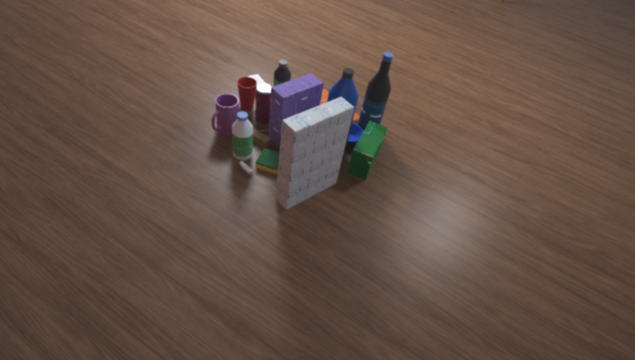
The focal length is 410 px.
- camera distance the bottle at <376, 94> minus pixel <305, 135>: 1 ft.
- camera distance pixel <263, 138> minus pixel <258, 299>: 1 ft.
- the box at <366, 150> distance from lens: 4 ft.
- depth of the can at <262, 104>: 4 ft.
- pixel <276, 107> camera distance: 4 ft.
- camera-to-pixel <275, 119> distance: 4 ft.
